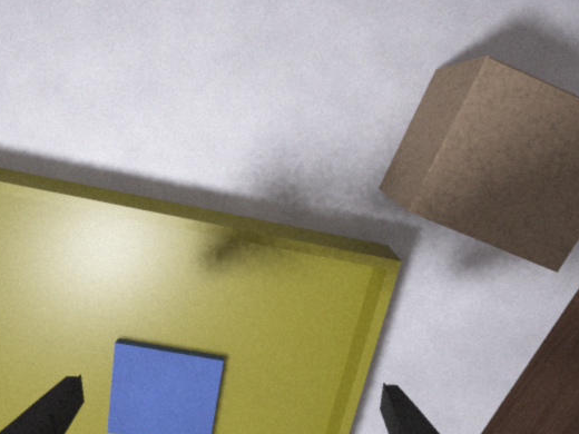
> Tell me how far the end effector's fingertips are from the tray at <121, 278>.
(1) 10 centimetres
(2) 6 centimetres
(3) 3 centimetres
1
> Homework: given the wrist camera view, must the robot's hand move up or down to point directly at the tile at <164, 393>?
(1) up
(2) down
2
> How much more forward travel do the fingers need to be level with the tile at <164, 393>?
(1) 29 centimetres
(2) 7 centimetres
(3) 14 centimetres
2
